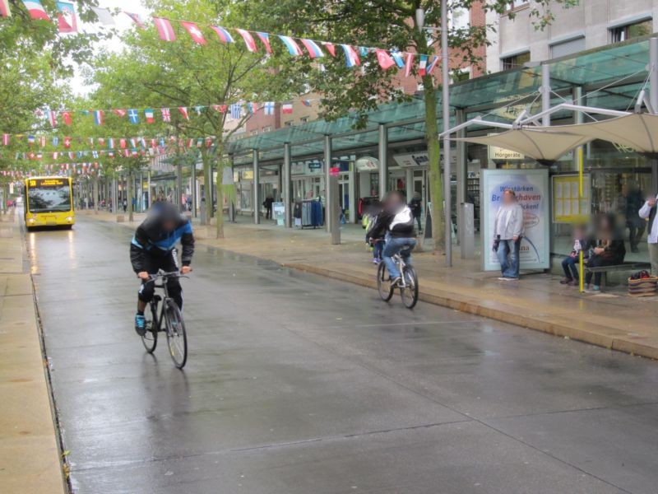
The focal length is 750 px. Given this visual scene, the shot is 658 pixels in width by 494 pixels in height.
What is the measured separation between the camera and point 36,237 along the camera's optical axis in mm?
34812

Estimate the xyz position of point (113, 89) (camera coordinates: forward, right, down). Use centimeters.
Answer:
(3136, -906, -661)

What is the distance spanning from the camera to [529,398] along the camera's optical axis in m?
6.27

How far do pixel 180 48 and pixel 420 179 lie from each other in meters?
12.3

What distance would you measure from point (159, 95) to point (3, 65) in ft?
24.1

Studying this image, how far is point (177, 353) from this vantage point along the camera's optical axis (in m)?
7.54

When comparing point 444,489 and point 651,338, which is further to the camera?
point 651,338

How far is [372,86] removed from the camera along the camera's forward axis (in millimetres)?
18750

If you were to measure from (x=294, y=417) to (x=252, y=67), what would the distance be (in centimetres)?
2469

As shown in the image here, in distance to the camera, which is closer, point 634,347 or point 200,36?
point 634,347

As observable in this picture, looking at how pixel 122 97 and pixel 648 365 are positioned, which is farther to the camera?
pixel 122 97

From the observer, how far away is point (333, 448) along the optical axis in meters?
5.02

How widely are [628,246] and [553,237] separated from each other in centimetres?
169

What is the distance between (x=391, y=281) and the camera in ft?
39.5

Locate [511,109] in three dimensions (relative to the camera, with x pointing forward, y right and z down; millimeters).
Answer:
(19047, 4642, -3510)

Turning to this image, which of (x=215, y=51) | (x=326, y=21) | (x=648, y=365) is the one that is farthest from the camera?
(x=215, y=51)

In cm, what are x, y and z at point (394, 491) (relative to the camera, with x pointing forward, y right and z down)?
(424, 37, 139)

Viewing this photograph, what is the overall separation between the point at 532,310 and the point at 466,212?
675 centimetres

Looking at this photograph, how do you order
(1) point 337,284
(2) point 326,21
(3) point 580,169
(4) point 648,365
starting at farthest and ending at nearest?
(2) point 326,21
(1) point 337,284
(3) point 580,169
(4) point 648,365

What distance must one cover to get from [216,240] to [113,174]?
31.7 m

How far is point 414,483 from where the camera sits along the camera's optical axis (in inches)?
172

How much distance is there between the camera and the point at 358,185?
130 feet

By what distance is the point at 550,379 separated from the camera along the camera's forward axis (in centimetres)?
698
